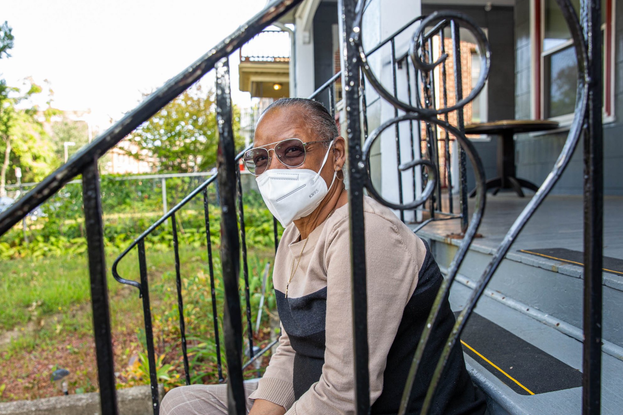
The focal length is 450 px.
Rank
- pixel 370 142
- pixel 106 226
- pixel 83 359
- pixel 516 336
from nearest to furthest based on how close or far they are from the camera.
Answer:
pixel 370 142, pixel 516 336, pixel 83 359, pixel 106 226

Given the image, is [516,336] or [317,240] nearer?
[317,240]

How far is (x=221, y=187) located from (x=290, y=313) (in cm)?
69

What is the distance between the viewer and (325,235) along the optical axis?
1.19 metres

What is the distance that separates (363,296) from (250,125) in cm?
1596

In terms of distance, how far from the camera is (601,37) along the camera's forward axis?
75cm

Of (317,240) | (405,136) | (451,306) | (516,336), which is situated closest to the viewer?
(317,240)

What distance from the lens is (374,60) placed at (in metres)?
3.59

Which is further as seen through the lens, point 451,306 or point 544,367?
point 451,306

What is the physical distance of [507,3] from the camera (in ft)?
25.9

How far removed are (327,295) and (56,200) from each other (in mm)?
7478

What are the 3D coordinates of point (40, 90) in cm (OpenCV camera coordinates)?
(-738, -318, 1233)

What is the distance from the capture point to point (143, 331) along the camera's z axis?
3526 mm

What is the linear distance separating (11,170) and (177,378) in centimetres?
3339

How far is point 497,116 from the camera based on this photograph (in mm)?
8289

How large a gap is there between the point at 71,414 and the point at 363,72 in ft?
9.35

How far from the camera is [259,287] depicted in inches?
166

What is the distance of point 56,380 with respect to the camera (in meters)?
3.03

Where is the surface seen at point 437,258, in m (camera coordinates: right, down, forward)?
(0.77, 0.31, 2.79)

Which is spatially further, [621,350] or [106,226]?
[106,226]

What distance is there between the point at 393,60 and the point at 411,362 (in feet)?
7.26

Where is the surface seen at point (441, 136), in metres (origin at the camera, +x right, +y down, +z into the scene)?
(1.57, -0.86, 5.59)

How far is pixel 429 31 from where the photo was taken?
242 cm
